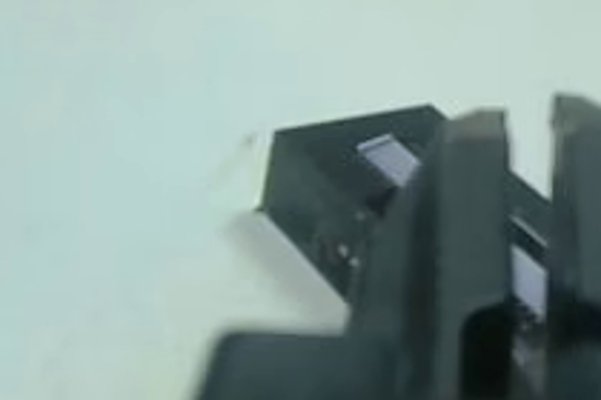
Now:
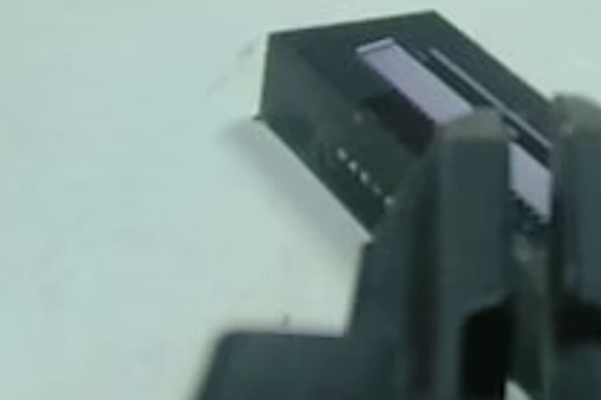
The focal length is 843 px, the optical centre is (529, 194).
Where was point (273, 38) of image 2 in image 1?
[277, 134]
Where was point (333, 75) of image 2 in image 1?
[335, 171]
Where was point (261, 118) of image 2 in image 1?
[263, 210]
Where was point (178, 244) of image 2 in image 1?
[182, 340]
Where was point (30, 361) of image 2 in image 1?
out of view
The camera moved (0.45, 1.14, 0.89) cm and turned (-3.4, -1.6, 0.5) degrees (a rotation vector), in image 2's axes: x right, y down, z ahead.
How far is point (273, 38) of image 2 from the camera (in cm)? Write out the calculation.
Match in image 1: (277, 134)
Lens distortion: small
With the camera's turn undone = (277, 134) rotated by (3.4, 1.6, -0.5) degrees = (300, 86)
Parallax in y = 86 − 38 = 48 px
Pixels from centre = 86 − 194 = -108 px
Depth = (focal length × move down − pixels from centre × move ahead) ÷ parallax = (843 × 1.14 − (-108) × 0.89) ÷ 48 = (961.02 − (-96.12)) ÷ 48 = 1057.14 ÷ 48 = 22.0 cm
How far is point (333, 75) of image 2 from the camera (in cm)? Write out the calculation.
Match in image 1: (335, 171)
Lens distortion: small
With the camera's turn undone = (335, 171) rotated by (3.4, 1.6, -0.5) degrees = (359, 123)
Parallax in y = 123 − 75 = 48 px
Pixels from centre = 123 − 194 = -71 px
Depth = (focal length × move down − pixels from centre × move ahead) ÷ parallax = (843 × 1.14 − (-71) × 0.89) ÷ 48 = (961.02 − (-63.19)) ÷ 48 = 1024.21 ÷ 48 = 21.3 cm
